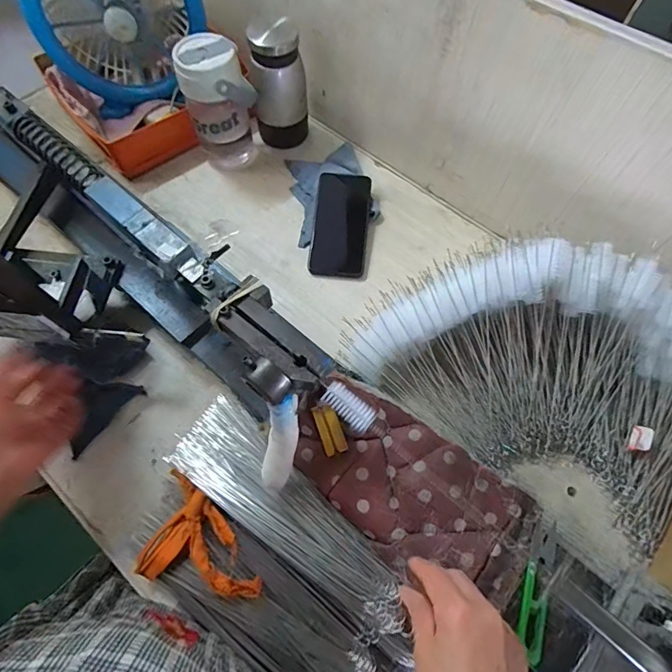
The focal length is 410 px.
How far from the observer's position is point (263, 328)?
0.35 m

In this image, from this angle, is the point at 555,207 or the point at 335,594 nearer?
the point at 335,594

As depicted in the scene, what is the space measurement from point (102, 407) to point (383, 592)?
1.157ft

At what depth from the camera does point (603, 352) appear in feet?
1.46

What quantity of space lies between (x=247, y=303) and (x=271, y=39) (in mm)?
403

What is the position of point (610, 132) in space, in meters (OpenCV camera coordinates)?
(0.279, -0.207, 0.409)

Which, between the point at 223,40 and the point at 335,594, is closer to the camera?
the point at 335,594

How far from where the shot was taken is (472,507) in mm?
382

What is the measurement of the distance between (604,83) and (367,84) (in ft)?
1.01

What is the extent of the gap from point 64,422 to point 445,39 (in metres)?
0.58

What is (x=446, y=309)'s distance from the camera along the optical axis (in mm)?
434

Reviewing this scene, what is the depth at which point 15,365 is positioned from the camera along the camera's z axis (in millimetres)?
435

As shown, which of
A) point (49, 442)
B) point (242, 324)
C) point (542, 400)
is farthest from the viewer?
point (542, 400)

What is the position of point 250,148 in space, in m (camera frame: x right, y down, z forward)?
(-0.136, -0.299, 0.645)

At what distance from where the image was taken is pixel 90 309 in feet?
1.47

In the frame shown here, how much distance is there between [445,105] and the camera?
0.51 meters

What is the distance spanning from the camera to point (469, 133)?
0.52 meters

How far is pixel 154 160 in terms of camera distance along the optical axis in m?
0.62

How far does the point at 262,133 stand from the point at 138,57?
0.26 m

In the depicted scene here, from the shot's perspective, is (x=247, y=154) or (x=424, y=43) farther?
(x=247, y=154)

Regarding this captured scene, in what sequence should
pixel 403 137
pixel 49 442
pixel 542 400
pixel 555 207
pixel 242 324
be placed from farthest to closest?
pixel 403 137
pixel 555 207
pixel 542 400
pixel 49 442
pixel 242 324

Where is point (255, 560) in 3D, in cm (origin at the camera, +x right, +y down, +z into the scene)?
(-7.8, 21.5, 39.8)

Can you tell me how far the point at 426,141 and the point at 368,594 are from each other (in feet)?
1.79
